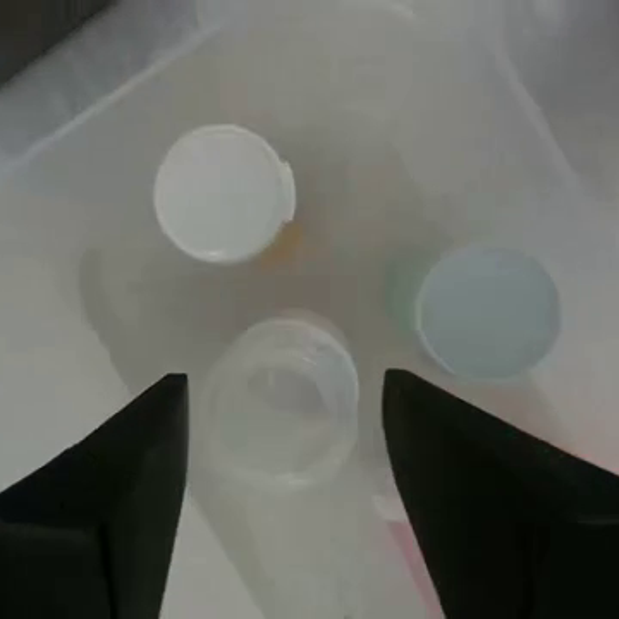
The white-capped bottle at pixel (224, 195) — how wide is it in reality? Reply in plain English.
Somewhere near 2.8 cm.
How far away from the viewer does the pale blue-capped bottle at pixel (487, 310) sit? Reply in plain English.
Close to 10.4 cm.
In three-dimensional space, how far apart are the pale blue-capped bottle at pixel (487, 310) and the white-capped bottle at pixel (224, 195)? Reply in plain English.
Roughly 5.5 cm in a straight line.
